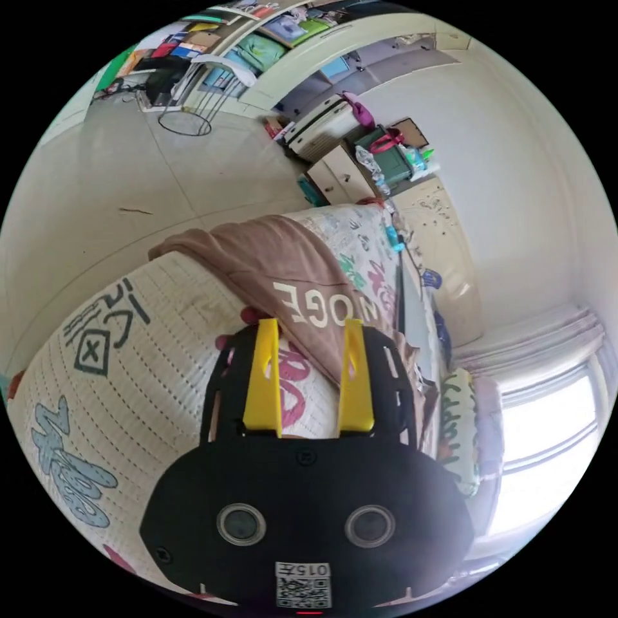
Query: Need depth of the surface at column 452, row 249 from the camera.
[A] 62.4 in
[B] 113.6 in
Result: A
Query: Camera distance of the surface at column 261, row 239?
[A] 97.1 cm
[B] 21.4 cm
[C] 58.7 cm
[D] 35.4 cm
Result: B
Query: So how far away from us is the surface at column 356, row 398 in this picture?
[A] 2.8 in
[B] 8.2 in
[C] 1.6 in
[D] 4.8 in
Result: A
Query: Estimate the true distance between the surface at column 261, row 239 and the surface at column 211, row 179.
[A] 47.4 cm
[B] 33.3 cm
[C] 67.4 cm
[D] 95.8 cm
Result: D
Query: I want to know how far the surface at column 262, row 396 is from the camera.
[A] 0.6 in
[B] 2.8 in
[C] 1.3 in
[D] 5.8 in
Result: B
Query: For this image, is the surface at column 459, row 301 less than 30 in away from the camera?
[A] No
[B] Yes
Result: A
